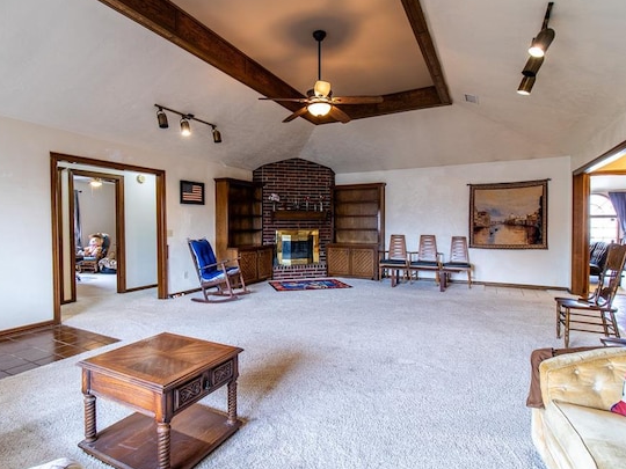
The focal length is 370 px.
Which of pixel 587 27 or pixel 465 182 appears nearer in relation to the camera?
pixel 587 27

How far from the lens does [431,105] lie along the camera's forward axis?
5.54 metres

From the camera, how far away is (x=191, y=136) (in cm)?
551

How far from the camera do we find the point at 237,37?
388cm

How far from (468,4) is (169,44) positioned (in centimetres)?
270

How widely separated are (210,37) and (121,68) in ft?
3.14

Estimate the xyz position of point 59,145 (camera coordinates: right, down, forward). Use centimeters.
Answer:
(-294, -103, 423)

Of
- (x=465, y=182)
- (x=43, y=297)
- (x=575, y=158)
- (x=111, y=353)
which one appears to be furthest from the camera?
(x=465, y=182)

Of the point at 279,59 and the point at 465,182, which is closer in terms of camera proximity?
the point at 279,59

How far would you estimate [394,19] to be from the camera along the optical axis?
348 centimetres

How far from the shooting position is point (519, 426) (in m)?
2.14

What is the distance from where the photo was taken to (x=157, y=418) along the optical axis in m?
1.64

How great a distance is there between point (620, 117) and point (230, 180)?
5.32 m

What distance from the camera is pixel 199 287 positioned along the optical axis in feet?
20.9

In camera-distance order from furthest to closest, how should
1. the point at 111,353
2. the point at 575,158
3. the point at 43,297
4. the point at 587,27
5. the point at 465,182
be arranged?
the point at 465,182 → the point at 575,158 → the point at 43,297 → the point at 587,27 → the point at 111,353

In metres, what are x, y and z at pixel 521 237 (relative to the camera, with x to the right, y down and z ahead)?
(3.68, 0.06, 6.73)

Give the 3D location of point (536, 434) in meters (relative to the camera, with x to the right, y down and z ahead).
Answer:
(1.10, 0.99, 1.86)

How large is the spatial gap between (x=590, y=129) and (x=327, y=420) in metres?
4.76

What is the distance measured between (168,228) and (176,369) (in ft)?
14.3

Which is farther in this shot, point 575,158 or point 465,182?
point 465,182

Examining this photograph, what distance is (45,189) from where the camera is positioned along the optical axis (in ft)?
13.4

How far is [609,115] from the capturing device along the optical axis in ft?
13.1

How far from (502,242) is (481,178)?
1.23 m
